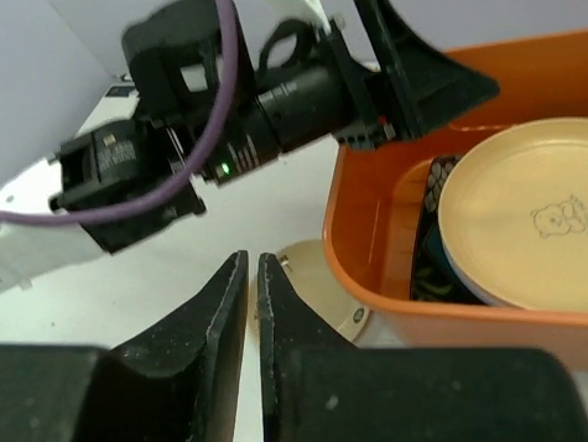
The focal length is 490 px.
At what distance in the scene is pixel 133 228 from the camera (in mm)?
315

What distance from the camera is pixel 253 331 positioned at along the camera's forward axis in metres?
0.086

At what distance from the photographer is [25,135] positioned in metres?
0.919

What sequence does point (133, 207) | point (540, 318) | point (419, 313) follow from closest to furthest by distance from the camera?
point (133, 207) → point (540, 318) → point (419, 313)

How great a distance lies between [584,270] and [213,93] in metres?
0.322

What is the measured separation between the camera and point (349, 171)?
453 millimetres

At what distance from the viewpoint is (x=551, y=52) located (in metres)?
0.449

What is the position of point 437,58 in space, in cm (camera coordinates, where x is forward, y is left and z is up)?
(32.1, -9.5, 10.7)

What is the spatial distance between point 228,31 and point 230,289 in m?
0.193

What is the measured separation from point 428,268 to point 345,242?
0.095 meters

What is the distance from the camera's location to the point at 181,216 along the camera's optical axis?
31.9cm

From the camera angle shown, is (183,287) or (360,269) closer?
(360,269)

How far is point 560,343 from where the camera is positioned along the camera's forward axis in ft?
1.160

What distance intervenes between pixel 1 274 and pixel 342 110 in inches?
9.97

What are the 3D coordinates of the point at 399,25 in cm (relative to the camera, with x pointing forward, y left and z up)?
(30.0, -6.5, 12.2)

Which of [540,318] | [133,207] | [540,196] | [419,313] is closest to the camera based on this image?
[133,207]

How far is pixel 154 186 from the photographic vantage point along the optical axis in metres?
0.301

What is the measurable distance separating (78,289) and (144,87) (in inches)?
20.85

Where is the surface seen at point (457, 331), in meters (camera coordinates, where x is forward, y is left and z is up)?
(0.366, -0.121, -0.082)

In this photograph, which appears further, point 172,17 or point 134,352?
point 172,17

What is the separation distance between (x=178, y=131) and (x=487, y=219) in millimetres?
298

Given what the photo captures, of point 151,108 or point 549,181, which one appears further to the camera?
point 549,181

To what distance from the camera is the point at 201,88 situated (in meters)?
0.279
